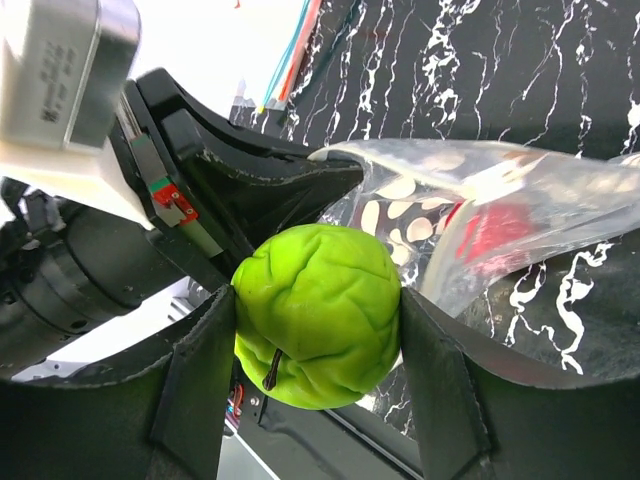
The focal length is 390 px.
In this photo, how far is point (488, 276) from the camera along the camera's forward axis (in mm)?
369

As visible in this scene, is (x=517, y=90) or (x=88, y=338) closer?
(x=517, y=90)

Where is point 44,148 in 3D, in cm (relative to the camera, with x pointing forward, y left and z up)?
(10.1, 7.3, 2.5)

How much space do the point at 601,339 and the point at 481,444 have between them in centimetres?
31.5

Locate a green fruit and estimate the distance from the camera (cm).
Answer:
(314, 286), 12.9 cm

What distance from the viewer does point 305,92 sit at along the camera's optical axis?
659 millimetres

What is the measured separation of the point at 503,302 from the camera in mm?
376

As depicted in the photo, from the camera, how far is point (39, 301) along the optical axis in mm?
151

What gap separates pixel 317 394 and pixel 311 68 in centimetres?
62.9

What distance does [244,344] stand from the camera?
5.53 inches

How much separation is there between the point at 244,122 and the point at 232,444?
597mm

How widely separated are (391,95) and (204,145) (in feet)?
1.449

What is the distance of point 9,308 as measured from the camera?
0.488 ft

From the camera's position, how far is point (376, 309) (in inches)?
5.15

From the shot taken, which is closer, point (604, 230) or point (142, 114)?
point (142, 114)

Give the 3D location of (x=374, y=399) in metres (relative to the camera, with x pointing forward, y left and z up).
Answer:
(0.463, -0.060, -0.184)

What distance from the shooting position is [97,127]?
0.105 meters

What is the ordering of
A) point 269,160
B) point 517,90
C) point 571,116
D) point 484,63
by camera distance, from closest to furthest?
point 269,160, point 571,116, point 517,90, point 484,63
